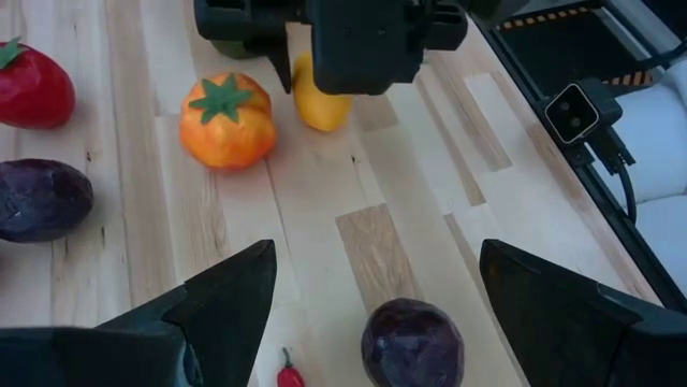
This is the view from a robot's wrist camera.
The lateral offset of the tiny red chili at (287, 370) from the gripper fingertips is 5.1 cm to the left.
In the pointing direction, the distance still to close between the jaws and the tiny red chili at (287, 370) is 8.5 cm.
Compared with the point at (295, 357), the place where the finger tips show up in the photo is higher.
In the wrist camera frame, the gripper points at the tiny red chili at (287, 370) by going down.
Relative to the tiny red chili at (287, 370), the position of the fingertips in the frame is higher.
